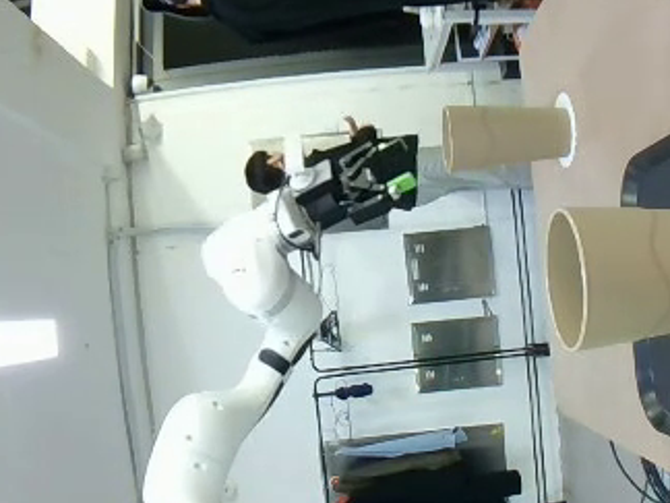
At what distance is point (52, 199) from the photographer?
3689 mm

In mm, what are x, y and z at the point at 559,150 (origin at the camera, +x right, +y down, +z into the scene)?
(280, -133, 925)

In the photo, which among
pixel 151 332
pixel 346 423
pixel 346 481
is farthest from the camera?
pixel 151 332

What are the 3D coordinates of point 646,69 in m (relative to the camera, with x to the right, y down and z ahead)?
(0.284, -0.178, 0.653)

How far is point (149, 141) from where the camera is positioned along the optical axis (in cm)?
486.0

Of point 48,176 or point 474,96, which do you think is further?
point 474,96

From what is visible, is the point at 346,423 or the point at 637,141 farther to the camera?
the point at 346,423

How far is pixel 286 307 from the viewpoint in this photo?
1.090 m

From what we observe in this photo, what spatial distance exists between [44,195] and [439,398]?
2.439 meters

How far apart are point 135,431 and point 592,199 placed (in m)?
4.085

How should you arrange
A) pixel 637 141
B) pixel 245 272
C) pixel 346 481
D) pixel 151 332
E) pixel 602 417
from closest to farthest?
pixel 637 141 < pixel 602 417 < pixel 245 272 < pixel 346 481 < pixel 151 332

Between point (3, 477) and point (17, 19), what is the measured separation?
2.086 metres

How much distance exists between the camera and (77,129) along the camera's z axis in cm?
407.1

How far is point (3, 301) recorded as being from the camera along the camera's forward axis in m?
3.085

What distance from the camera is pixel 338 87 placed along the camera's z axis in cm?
484.3

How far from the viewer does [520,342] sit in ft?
13.989

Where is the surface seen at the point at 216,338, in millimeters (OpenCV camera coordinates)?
(-750, 529, 4676)

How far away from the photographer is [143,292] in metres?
4.736

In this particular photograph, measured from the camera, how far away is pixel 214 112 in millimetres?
4874

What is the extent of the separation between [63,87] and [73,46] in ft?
2.370

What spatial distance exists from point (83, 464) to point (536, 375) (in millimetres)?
2578

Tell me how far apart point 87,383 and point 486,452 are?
228.3cm
